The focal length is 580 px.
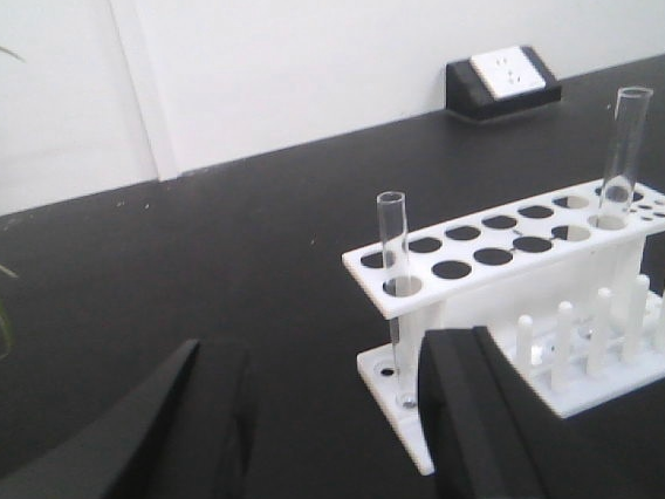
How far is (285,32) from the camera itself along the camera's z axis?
0.76 m

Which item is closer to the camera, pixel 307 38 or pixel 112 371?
pixel 112 371

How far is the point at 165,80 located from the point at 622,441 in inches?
24.96

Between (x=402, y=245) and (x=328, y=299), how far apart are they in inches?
6.99

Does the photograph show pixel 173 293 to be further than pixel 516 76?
No

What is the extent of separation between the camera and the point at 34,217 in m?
0.71

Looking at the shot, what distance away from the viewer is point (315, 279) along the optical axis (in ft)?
1.72

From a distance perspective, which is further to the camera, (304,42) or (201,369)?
(304,42)

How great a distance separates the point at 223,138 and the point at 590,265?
0.55 meters

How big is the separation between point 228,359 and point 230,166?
70.4cm

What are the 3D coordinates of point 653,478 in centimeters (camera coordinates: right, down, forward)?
(17.2, 12.2, 31.7)

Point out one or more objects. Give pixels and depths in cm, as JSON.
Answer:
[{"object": "slimmer tube", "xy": [390, 246], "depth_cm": 33.0}]

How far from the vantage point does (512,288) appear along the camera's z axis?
35.5 centimetres

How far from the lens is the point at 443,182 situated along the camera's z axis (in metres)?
0.68

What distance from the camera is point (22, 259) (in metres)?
0.62

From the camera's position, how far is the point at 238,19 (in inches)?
28.71

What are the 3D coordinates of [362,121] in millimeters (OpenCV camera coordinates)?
(45, -193, 860)

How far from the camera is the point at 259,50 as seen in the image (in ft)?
2.48
